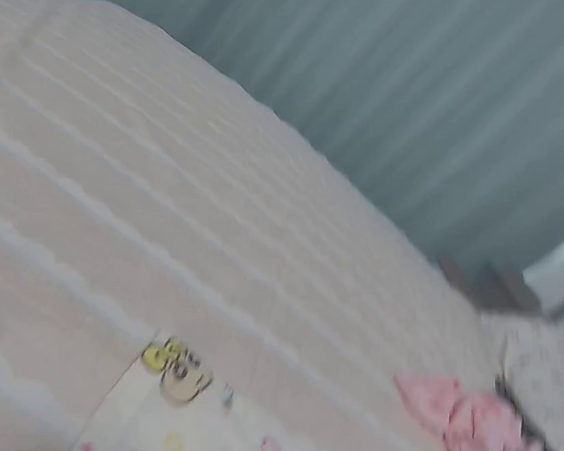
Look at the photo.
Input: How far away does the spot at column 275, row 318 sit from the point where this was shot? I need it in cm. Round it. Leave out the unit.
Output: 32
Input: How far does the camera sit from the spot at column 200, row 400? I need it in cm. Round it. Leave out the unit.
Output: 18
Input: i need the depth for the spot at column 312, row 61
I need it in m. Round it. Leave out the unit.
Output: 1.27
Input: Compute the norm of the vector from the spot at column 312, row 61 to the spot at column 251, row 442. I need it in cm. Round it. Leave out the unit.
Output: 130
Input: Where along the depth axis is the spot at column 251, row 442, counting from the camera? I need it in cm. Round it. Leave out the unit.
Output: 19
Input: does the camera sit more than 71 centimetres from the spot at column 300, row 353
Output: no
